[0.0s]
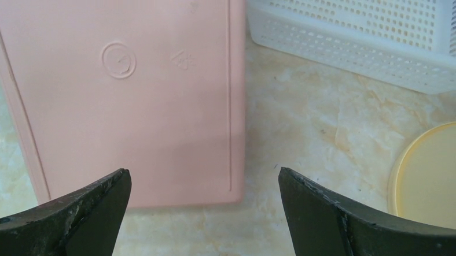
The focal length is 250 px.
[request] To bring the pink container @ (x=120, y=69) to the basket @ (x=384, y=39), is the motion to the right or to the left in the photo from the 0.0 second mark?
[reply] right
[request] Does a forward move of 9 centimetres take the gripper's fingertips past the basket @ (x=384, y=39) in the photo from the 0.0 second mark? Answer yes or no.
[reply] no
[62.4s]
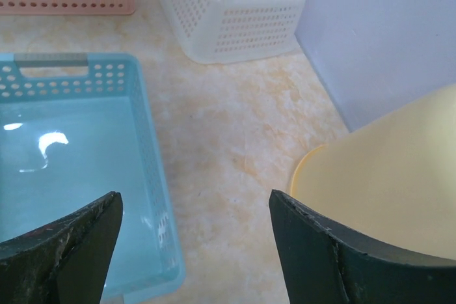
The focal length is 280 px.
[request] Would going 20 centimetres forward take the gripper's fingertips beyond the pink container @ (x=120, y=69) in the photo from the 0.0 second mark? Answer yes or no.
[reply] yes
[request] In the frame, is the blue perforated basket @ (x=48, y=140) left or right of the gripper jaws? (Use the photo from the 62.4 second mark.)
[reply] left
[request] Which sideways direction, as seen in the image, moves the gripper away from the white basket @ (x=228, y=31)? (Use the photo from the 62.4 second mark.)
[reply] left
